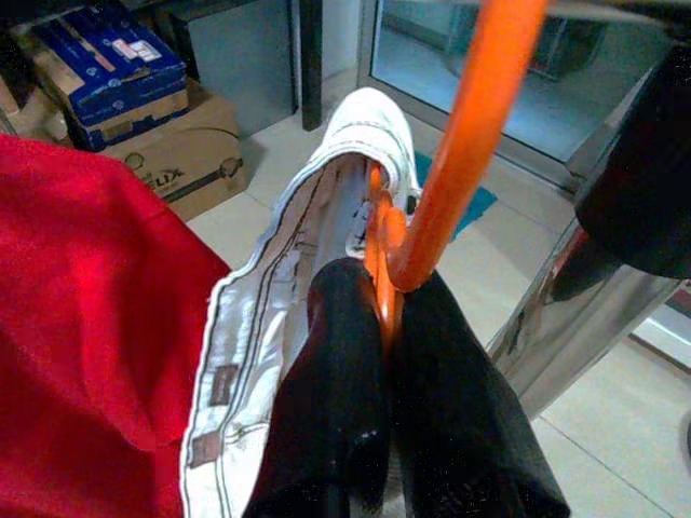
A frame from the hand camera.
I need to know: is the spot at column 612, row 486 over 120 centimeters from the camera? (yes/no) no
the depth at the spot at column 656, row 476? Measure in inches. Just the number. 32.6
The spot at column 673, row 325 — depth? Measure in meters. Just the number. 0.918
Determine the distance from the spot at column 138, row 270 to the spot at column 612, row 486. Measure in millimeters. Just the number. 946
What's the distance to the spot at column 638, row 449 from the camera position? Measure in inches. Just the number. 33.9
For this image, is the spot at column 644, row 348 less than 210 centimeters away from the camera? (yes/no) yes
